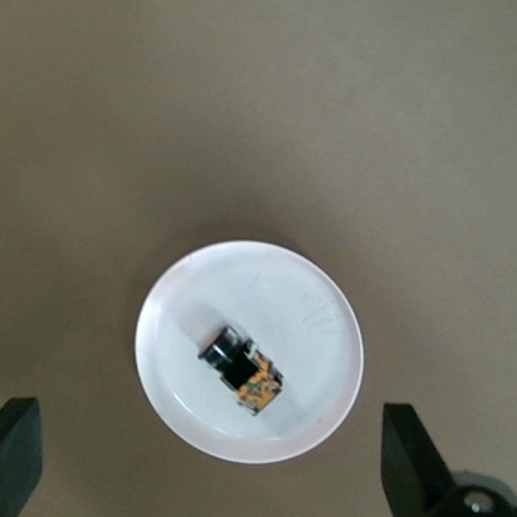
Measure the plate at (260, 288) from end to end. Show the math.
Real span ≈ 18.5 cm
Edges: (136, 352), (362, 352)
Span in pixels = 362 − 136 = 226 px
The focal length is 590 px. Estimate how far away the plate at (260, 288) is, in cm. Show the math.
Distance from the camera = focal length × real span / span in pixels = 590 × 18.5 / 226 = 48.3 cm
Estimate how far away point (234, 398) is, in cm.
48.8
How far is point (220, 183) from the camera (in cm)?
47.4
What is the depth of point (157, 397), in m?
0.486
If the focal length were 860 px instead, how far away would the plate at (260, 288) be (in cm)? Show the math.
Distance from the camera = focal length × real span / span in pixels = 860 × 18.5 / 226 = 70.4 cm
